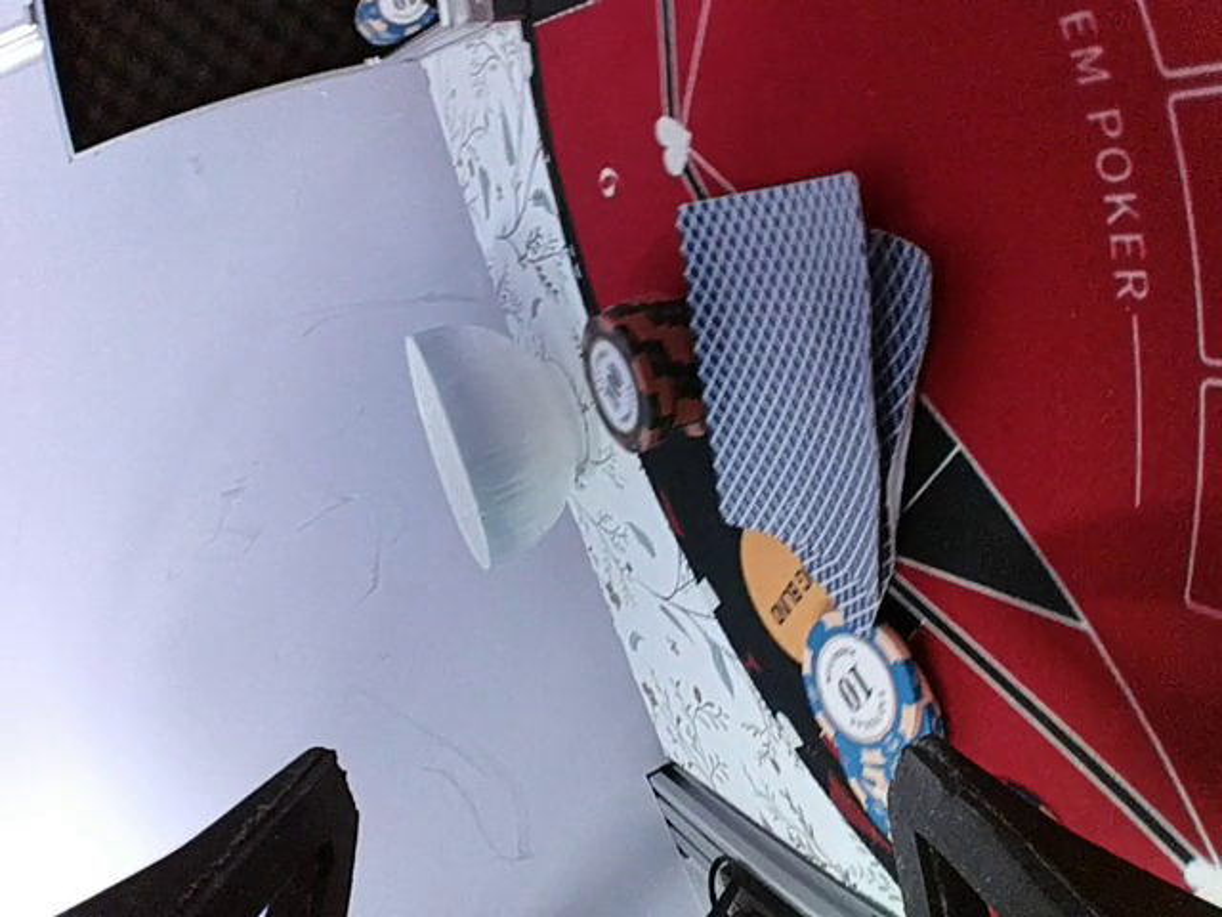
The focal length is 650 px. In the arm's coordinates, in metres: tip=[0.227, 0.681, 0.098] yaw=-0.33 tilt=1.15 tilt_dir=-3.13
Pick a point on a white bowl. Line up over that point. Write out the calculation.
White bowl: pixel (499, 409)
Spot straight below the gripper: (962, 595)
Offset right in the picture ≈ -0.176 m
Offset up in the picture ≈ -0.062 m (measured parallel to the ground, though from here the point appears above the landing spot)
Picture right, in the arm's axes = (cos(yaw), sin(yaw)) = (cos(-0.33), sin(-0.33)) = (0.946, -0.324)
Picture up, in the arm's axes = (-sin(yaw), cos(yaw)) = (0.324, 0.946)
Move = offset right × picture right + offset up × picture up = -0.176 × (0.946, -0.324) + (-0.062) × (0.324, 0.946) = (-0.187, -0.002) m
New position = tip + move = (0.227, 0.681) + (-0.187, -0.002) = (0.040, 0.679) m
Distance to move = √((-0.187)² + (-0.002)²) = 0.187 m
Lined up before the move (within 0.02 m)? 0.187 ≥ 0.02, so no
